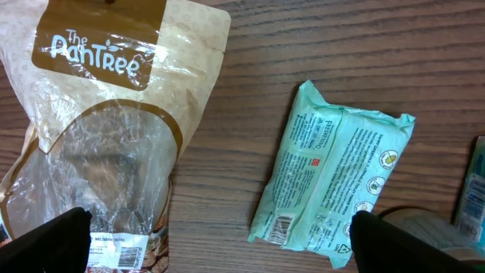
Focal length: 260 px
(1) How far in front of the tool tip does the snack bag near 109,51 sit along the gripper's pointing direction, ignoring sideways offset?
Solution: 0.093 metres.
(2) Am I to the right of the barcode near 278,234, meaning I should slide left?
Solution: No.
(3) If the gripper were to line up with the snack bag near 109,51, would it shift left or right?
Solution: Left.
(4) Along the approach axis, how far is the teal packet near 470,222 ahead of the jaws?
Solution: 0.071 metres.
(5) You're trying to reach the green packet near 343,143. Move left or right?
Solution: Right.
(6) Relative to my gripper, is the teal packet near 470,222 on the left or the right?
Solution: Right.
